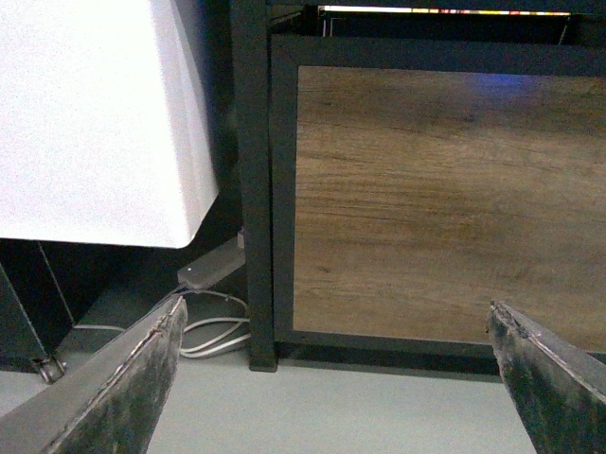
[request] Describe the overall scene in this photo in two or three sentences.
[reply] The view shows the lower part of a dark metal frame fitted with a wood-grain panel, standing on a pale grey floor. To the left is a large white object with a rounded corner, and behind the frame a power strip and light-coloured cables can be seen. Two gripper fingers reach in from the bottom corners of the photo.
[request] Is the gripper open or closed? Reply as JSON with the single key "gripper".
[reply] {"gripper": "open"}
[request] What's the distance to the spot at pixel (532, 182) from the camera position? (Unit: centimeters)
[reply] 43.6
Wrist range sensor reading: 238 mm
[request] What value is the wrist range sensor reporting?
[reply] The wrist range sensor is reporting 238 mm.
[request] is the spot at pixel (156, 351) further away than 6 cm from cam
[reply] Yes.
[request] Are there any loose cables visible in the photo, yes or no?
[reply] Yes, there are light-coloured cables near the floor on the left.
